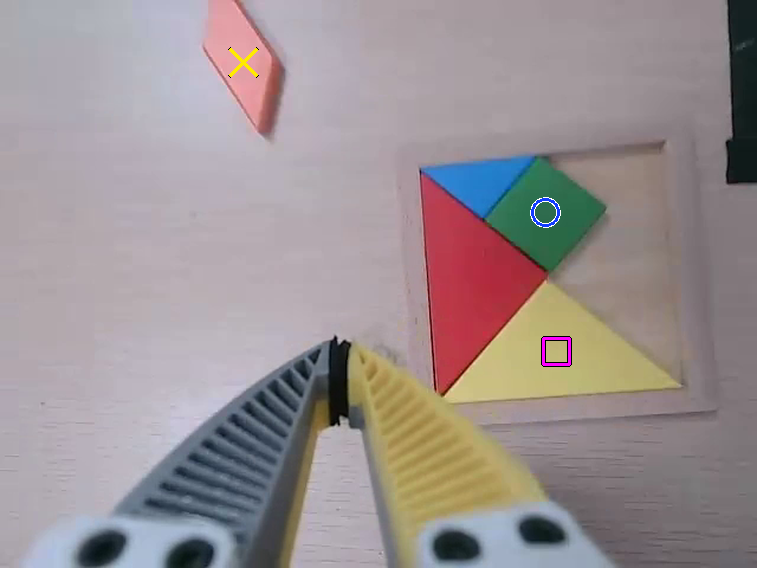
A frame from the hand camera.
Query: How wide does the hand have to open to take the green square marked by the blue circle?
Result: Roughly 3.6 centimeters.
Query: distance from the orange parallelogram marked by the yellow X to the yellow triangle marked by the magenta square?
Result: My estimate is 18.9 centimeters.
